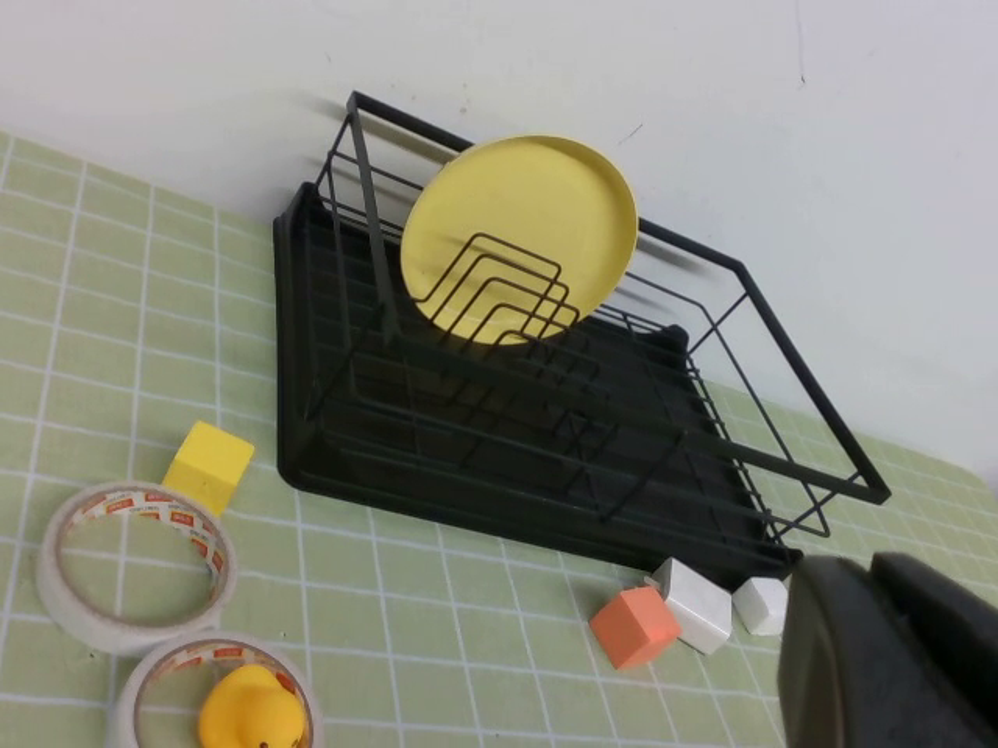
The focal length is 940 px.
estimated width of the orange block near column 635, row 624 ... 0.049 m
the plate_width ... 0.187 m
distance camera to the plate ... 0.753 m
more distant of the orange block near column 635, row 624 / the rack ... the rack
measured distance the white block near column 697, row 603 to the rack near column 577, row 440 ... 0.149 m
